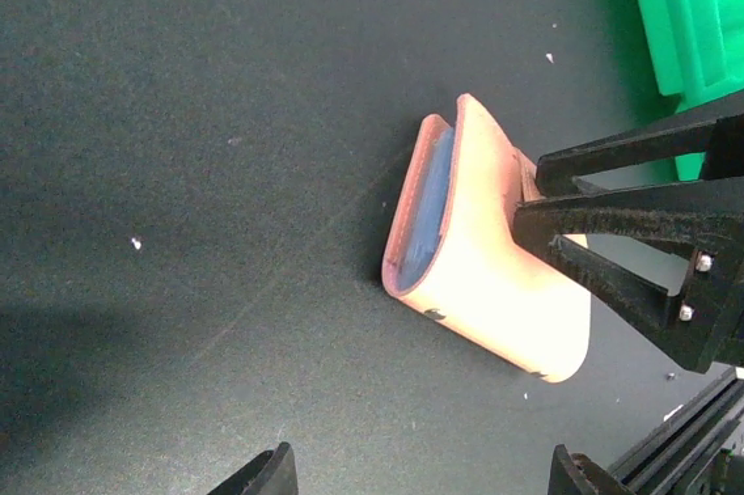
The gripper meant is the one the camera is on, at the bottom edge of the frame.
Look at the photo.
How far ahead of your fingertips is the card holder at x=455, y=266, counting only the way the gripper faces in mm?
About 75 millimetres, forward only.

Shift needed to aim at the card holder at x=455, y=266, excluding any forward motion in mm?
The move is 9 millimetres to the right and 12 millimetres up.

